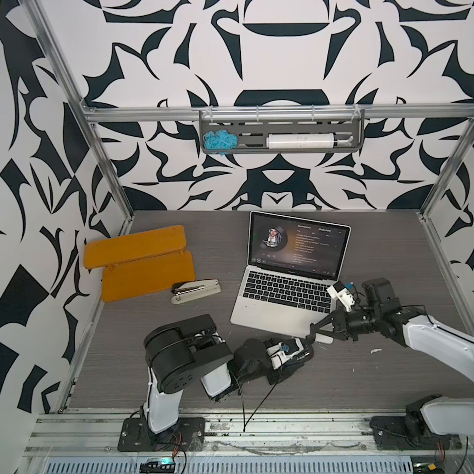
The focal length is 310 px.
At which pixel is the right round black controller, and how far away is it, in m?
(421, 472), 0.723 m
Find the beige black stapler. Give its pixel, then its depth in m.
(183, 291), 0.978 m
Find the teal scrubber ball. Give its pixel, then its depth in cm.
(221, 140), 92.0 cm
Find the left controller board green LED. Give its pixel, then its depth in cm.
(155, 465), 73.5 cm
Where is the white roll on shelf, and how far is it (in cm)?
(274, 140), 90.7 cm
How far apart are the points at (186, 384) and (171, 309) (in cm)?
50.3
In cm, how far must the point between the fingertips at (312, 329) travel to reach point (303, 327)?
10.5
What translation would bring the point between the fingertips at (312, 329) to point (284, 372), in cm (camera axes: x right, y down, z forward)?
-7.4, 10.4, -1.6
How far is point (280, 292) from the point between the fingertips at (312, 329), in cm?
20.5
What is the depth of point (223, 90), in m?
0.907
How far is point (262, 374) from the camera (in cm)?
77.6
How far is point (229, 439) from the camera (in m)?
0.750
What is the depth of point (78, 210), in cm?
95.2
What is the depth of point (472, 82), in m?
0.893
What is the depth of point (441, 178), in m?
1.126
